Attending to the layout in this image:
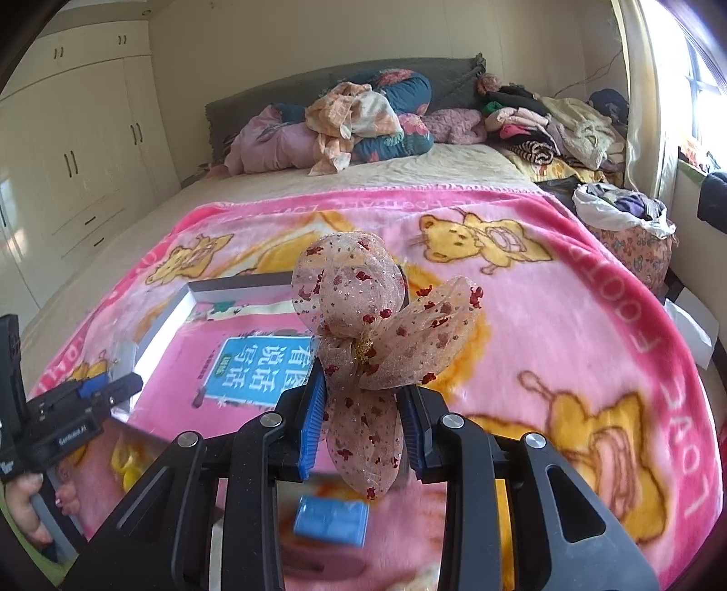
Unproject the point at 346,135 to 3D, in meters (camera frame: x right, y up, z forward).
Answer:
(-0.058, 0.649, 0.980)

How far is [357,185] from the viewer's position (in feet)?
2.547

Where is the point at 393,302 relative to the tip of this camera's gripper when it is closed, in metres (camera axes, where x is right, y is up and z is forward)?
(0.012, 0.035, -0.015)

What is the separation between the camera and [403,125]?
958mm

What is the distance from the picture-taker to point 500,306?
0.285 metres

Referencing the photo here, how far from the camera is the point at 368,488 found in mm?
107

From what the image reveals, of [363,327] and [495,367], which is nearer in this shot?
[363,327]

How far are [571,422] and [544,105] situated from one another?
1818 millimetres

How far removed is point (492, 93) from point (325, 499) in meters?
1.885

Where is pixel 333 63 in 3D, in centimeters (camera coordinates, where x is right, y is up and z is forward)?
(-21.0, 178.1, 155.2)

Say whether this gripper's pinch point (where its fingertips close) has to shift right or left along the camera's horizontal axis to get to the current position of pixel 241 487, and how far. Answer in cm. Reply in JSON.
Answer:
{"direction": "left", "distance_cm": 2.9}

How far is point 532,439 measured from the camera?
0.209ft

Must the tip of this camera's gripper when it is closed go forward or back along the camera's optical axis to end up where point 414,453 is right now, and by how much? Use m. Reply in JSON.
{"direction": "back", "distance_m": 0.055}

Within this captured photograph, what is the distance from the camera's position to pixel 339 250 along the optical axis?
0.119 metres

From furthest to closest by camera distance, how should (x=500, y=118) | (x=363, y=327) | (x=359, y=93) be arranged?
1. (x=500, y=118)
2. (x=359, y=93)
3. (x=363, y=327)

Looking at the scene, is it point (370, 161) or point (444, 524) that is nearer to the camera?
point (444, 524)

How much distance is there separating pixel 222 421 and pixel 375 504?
0.149 meters

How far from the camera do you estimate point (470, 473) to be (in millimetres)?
55

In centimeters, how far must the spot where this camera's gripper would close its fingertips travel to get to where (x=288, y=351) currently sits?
16.1

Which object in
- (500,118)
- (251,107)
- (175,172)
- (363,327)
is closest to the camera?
(363,327)

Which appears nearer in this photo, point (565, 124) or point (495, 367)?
point (495, 367)

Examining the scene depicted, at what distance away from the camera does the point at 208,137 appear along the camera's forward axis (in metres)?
2.010

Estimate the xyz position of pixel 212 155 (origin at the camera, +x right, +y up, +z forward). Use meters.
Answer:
(-1.408, 1.355, 2.120)

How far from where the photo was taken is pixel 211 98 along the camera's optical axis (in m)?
1.760

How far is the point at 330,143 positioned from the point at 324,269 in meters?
1.076

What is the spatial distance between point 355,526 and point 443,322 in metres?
0.131

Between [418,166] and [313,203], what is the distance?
0.475 m
